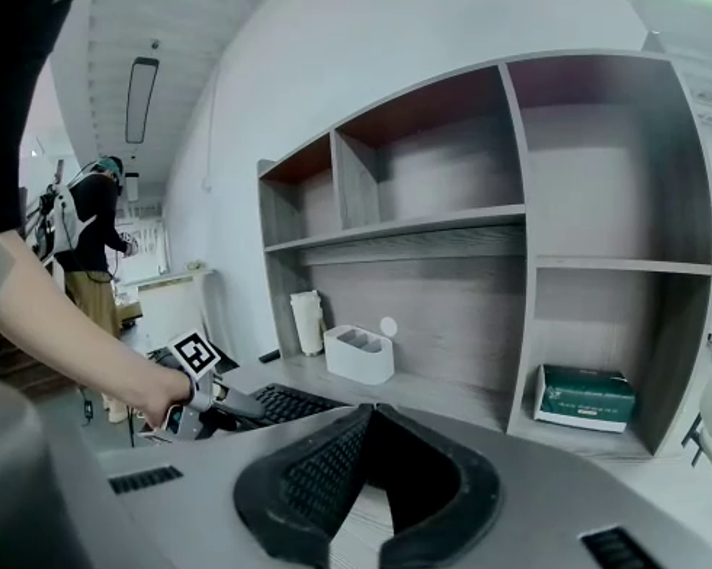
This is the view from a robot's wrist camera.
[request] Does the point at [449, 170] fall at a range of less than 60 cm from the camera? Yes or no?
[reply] yes
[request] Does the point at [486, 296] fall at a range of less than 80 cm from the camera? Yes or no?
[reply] yes
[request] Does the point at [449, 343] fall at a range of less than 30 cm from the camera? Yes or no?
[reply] no
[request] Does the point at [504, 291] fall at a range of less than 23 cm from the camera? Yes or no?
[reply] no
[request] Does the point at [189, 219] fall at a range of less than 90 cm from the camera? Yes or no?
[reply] no
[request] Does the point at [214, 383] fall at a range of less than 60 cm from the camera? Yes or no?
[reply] yes
